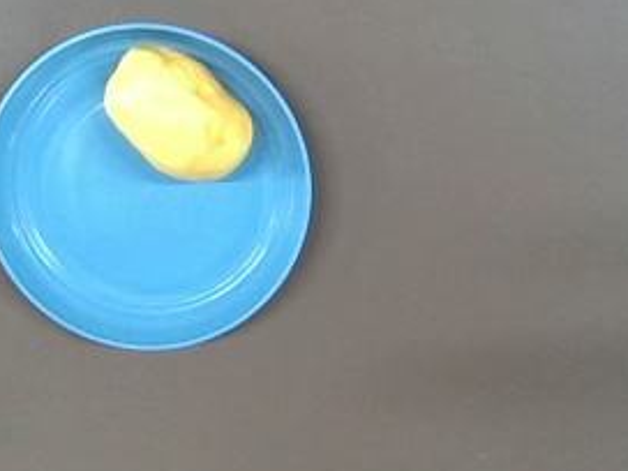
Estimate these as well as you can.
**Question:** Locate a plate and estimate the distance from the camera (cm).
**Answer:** (139, 248), 56.1 centimetres

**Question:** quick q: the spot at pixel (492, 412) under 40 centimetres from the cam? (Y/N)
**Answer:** N

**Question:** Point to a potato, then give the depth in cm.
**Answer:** (178, 114), 49.9 centimetres

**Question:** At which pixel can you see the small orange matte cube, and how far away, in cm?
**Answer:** No small orange matte cube in view

